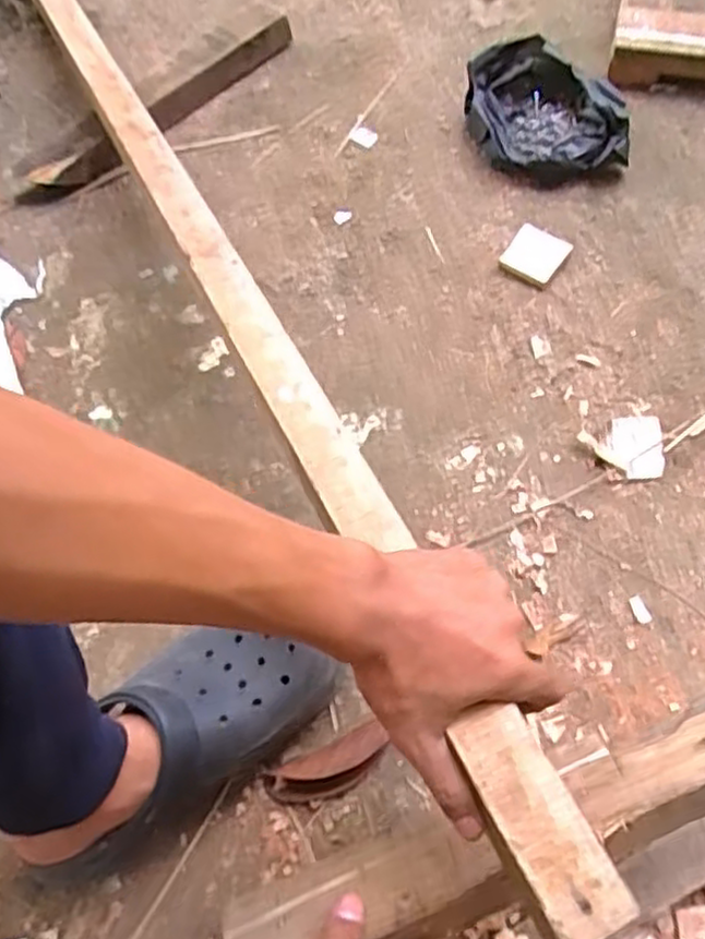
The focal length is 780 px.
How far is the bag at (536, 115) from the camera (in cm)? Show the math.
Opposite edges: (463, 107), (627, 107)
Actual span ≈ 18.7 cm
Span in pixels = 627 - 463 = 164 px
Distance = focal length * actual span / span in pixels = 780 * 18.7 / 164 = 88.9 cm
